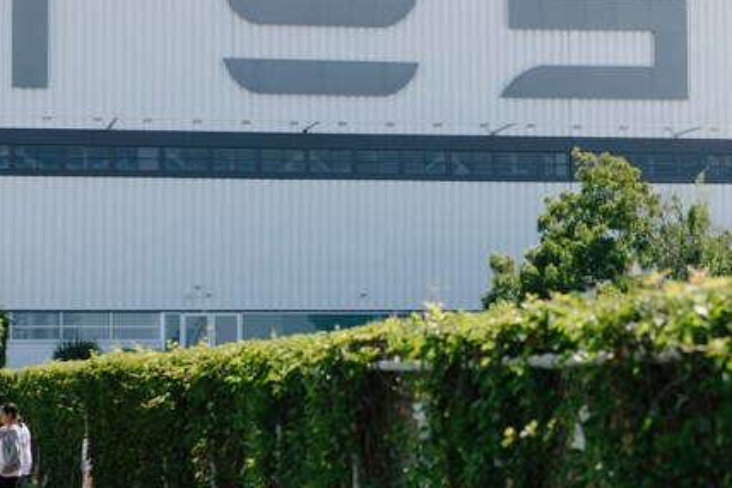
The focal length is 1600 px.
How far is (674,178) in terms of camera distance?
163ft

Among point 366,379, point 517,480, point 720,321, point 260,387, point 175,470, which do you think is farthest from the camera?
point 175,470

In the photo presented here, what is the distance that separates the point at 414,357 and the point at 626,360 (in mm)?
2185

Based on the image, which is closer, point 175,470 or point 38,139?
point 175,470

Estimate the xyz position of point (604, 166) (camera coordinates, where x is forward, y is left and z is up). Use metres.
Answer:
(37.73, -5.67, 1.83)

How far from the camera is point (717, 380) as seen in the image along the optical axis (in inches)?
163

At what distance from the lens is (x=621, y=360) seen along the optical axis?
15.5 feet

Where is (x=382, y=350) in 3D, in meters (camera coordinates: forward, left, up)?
(7.56, -0.08, -0.50)

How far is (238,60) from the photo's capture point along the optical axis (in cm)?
4960

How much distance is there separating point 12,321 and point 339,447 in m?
42.1

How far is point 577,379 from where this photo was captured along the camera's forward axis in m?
5.11

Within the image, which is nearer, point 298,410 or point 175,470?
point 298,410

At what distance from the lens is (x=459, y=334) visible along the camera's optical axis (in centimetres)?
624

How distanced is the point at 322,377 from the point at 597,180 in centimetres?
2966

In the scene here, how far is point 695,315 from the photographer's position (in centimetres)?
431

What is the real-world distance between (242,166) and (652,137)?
12895mm

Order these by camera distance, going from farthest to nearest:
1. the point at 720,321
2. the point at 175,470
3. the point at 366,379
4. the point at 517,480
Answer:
the point at 175,470 → the point at 366,379 → the point at 517,480 → the point at 720,321

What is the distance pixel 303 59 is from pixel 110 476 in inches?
1340

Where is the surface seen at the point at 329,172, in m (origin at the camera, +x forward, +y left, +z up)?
(49.70, 1.13, 2.23)

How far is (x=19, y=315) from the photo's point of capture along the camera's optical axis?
161 feet

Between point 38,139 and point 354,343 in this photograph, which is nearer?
point 354,343

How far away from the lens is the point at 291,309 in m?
49.4

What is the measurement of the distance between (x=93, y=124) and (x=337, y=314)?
372 inches
